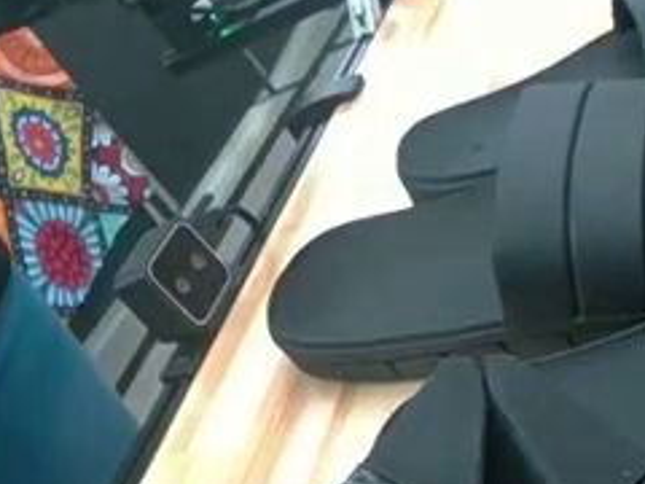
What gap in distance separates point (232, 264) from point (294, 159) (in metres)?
0.12

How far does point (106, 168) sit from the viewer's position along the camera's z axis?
2666 millimetres

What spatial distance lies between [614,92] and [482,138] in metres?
0.11

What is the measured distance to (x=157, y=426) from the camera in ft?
1.39

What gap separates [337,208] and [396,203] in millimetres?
44

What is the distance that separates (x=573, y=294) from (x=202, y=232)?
0.26m

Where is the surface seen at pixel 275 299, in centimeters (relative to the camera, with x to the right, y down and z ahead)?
(-2.0, 2.5, 38.6)

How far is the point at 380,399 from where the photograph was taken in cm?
34.1

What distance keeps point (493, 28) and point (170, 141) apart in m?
2.45

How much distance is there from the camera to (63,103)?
2.59m

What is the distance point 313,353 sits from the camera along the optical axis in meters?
0.35

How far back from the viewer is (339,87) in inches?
23.94

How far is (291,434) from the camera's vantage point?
1.169ft

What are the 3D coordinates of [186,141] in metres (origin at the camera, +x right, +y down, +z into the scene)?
(-0.451, -0.341, 2.997)

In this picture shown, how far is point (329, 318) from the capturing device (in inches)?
14.08

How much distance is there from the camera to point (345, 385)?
36.0 centimetres

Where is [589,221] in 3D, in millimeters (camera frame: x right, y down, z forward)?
(81, -6, 259)

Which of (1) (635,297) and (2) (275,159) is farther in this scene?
(2) (275,159)
